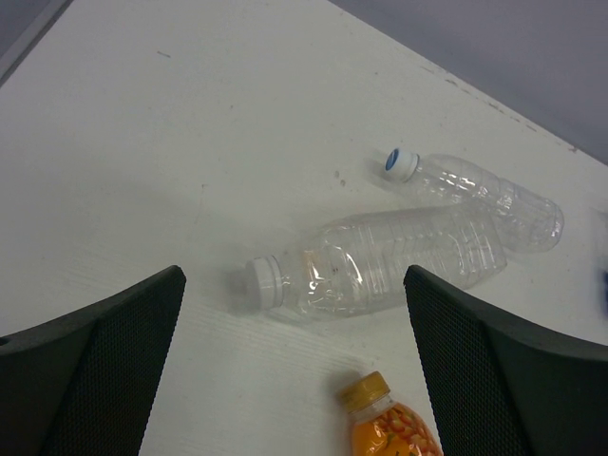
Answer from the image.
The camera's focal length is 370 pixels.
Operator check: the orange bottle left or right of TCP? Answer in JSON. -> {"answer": "right"}
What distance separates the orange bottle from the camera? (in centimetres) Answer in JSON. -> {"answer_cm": 28}
